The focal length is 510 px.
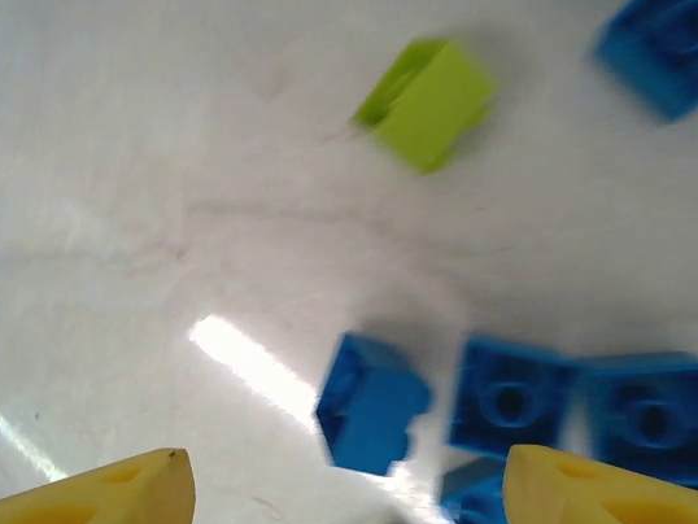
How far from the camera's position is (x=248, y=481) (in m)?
0.186

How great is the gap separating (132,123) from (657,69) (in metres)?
0.174

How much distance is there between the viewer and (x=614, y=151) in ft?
0.508

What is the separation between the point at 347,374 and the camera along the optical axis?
0.520 ft

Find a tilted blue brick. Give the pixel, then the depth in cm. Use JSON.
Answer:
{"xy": [371, 404], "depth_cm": 14.1}

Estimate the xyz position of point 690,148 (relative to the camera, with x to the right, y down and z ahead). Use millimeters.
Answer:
(99, -33, 150)

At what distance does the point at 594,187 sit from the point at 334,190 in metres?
0.082

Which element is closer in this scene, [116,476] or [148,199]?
[116,476]

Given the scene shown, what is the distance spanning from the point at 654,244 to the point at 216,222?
145mm

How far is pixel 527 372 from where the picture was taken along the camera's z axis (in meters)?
0.141

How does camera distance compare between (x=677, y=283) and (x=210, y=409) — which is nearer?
(x=677, y=283)

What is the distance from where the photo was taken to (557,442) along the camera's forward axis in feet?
0.456

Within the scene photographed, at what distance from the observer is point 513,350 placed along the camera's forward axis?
14.1 cm

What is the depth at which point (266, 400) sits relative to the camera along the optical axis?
184mm

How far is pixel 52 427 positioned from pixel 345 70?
18.6 centimetres

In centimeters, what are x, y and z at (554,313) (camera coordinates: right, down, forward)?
(6.4, 1.6, 16.0)

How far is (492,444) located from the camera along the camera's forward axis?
0.467ft

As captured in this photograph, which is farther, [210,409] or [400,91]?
[210,409]
